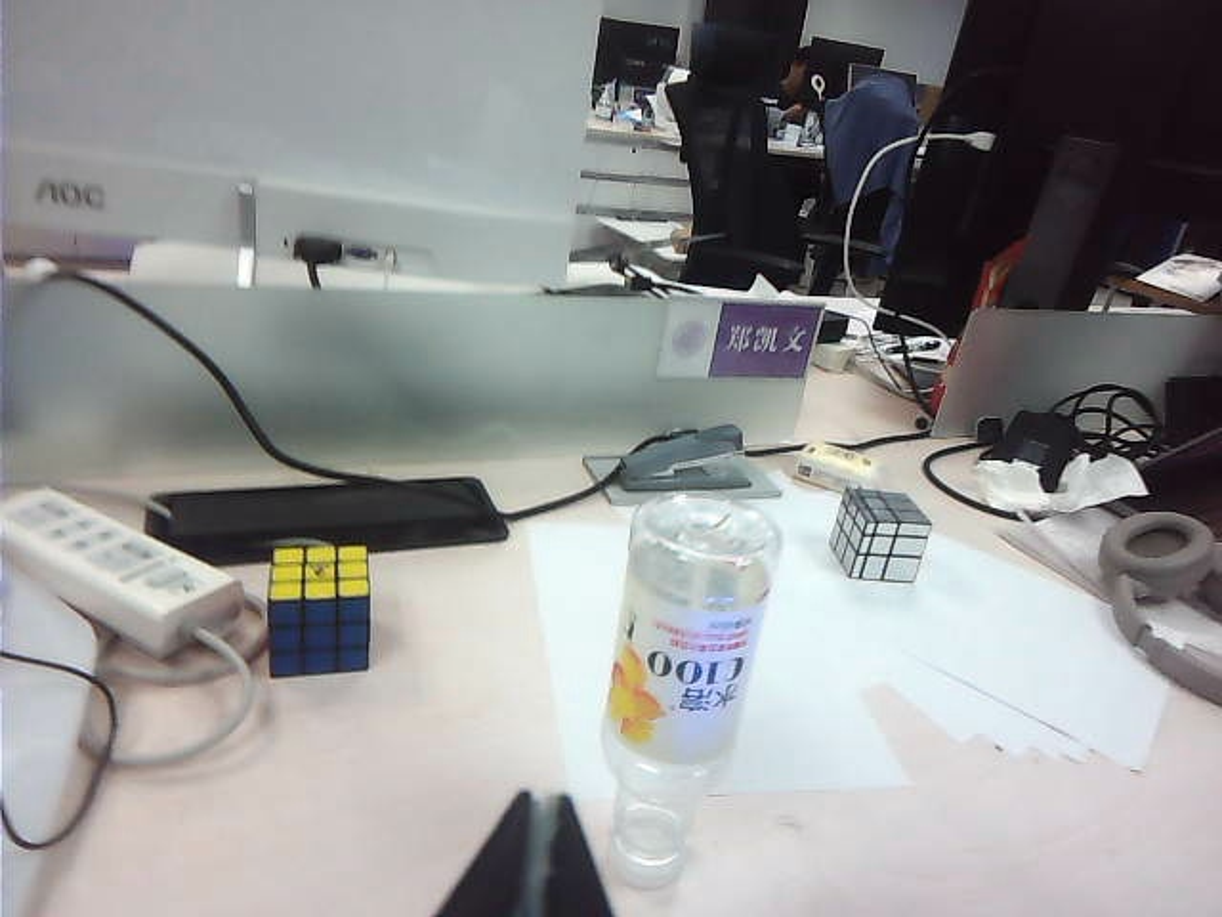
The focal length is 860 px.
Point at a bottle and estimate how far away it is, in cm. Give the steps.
Pixel: (701, 553)
Edges: (611, 682), (743, 702)
Span in the image = sqrt((743 - 611)^2 + (702 - 682)^2) = 134 px
Actual span ≈ 5.9 cm
Depth = focal length * actual span / span in the image = 860 * 5.9 / 134 = 37.9 cm
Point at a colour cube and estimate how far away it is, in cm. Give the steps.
Pixel: (319, 583)
Edges: (318, 547), (318, 673)
Span in the image = 673 - 547 = 126 px
Actual span ≈ 7.8 cm
Depth = focal length * actual span / span in the image = 860 * 7.8 / 126 = 53.2 cm
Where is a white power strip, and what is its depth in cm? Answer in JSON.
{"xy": [117, 574], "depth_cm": 53.2}
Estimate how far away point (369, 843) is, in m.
0.435
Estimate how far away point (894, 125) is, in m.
3.400
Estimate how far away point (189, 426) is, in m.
0.722
